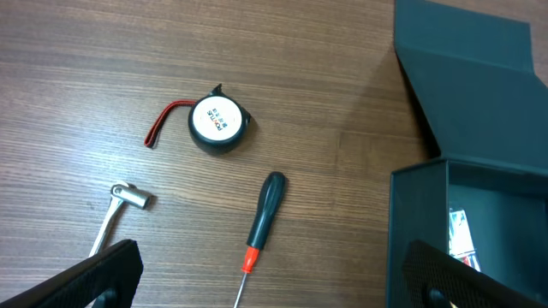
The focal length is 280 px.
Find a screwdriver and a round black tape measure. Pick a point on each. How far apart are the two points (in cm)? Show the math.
Screwdriver: at (272, 189), depth ≈ 26.9 cm
Round black tape measure: at (219, 120), depth ≈ 25.6 cm
Difference across the image ≈ 8.2 cm
Depth difference = 26.9 - 25.6 = 1.3 cm
Distance = √(difference across the image² + depth difference²) = √(8.2² + 1.3²) = 8.3 cm
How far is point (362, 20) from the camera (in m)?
0.35
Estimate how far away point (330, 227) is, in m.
0.29
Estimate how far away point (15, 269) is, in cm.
24.0
